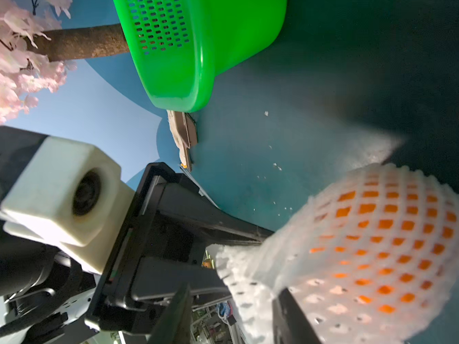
required fingertip move to reach the perforated green plastic basket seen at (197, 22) (centimeters):
left by 1.9, up by 9.9, forward by 9.8
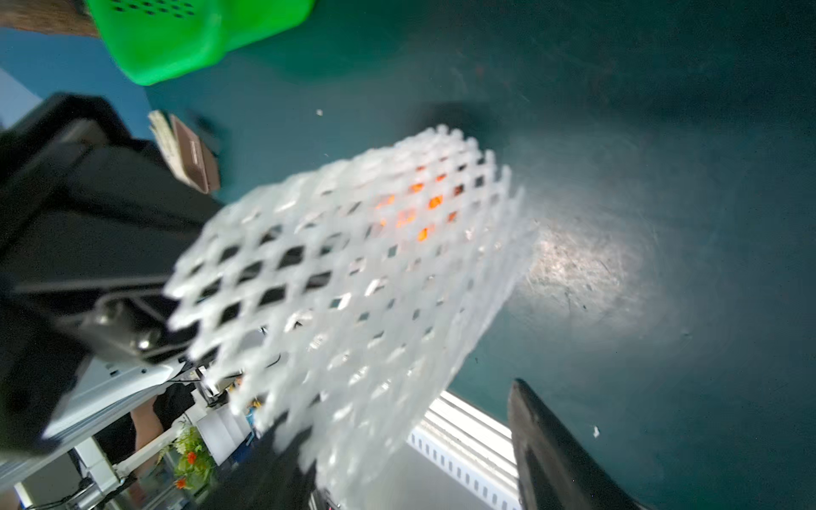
required fingertip move to reach the perforated green plastic basket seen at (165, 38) (centimeters):
left by 26.9, up by 13.3, forward by 30.7
